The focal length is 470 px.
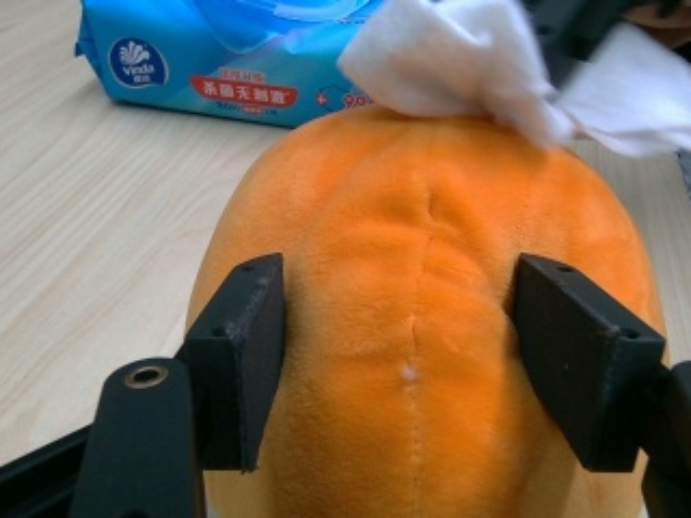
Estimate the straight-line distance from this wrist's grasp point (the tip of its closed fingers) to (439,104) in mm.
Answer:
45

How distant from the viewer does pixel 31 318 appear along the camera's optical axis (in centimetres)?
18.5

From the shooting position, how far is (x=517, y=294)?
8.8cm

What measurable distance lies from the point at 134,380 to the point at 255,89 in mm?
226

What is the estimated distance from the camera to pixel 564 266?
3.34 inches

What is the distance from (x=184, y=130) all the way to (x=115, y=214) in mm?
75

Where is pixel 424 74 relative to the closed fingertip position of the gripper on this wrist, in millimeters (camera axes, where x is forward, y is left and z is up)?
(5, -7, 53)

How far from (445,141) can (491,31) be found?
2.9 cm

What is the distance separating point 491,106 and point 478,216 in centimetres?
3.2

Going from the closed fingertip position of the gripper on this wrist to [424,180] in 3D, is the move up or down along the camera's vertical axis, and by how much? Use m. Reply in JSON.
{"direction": "up", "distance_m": 0.022}

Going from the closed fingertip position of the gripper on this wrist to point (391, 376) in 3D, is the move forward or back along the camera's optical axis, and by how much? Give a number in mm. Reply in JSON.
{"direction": "back", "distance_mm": 35}

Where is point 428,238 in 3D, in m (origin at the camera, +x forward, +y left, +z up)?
(0.089, -0.016, 0.004)

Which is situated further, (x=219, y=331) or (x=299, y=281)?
(x=299, y=281)

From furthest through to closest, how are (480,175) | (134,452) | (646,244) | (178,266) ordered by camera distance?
(646,244), (178,266), (480,175), (134,452)

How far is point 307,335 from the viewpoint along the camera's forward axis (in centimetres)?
8.4

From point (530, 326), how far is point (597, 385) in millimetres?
18

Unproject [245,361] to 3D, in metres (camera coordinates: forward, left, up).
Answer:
(0.066, 0.014, -0.014)

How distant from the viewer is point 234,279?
8.1cm

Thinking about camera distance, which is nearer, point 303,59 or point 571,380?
point 571,380

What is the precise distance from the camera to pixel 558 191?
10.1cm

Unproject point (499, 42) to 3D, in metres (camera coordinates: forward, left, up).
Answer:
(0.107, -0.036, 0.050)

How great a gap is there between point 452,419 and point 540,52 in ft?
0.297

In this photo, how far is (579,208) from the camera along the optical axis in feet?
0.328

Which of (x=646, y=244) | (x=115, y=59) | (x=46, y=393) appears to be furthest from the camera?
(x=115, y=59)

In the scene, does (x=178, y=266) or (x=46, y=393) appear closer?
(x=46, y=393)

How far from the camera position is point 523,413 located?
78mm

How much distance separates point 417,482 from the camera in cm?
7.1
